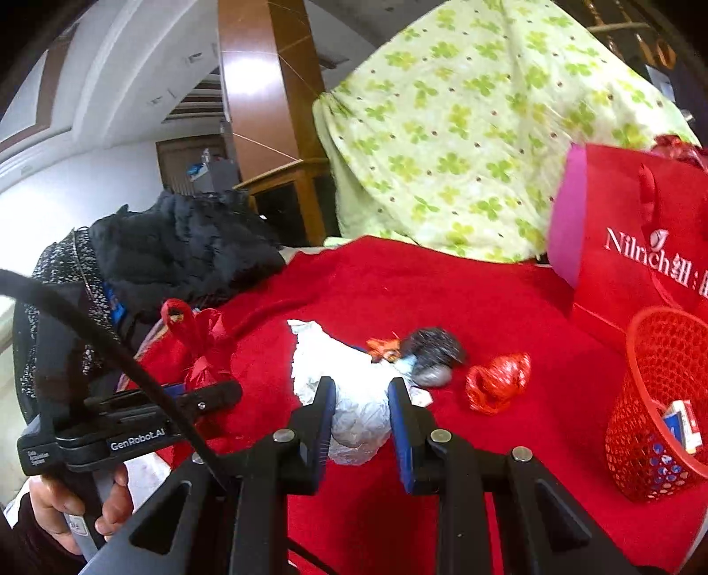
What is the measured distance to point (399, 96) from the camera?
870 millimetres

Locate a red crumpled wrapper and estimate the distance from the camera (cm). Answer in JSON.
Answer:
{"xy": [497, 380], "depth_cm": 29.0}

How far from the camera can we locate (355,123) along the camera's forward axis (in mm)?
992

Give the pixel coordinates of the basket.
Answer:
[664,322]

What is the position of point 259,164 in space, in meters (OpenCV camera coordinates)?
(-0.457, -0.688, 1.075)

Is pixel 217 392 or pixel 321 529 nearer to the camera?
pixel 217 392

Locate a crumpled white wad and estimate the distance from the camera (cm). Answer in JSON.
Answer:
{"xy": [354, 416], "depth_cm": 11.3}

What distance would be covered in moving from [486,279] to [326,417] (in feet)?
2.16

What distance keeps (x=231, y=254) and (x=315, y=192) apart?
0.57 m

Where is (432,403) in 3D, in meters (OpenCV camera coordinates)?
(0.099, 0.122, 0.340)

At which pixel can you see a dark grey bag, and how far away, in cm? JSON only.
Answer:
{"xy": [436, 349], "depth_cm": 37.6}

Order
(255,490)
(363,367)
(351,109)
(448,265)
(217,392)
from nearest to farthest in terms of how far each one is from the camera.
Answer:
(255,490), (363,367), (217,392), (448,265), (351,109)

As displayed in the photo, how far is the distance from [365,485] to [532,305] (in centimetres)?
47.3

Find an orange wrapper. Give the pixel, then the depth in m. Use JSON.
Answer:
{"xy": [382, 345], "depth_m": 0.462}

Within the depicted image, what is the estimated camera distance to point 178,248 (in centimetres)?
75.4

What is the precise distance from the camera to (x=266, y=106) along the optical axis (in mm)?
909

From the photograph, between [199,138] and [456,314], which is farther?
[199,138]

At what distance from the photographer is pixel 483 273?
0.69m

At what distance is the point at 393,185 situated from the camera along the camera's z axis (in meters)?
0.99

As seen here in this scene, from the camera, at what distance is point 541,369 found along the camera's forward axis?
339 mm

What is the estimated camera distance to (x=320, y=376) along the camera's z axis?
0.412ft

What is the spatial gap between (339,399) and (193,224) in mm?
820
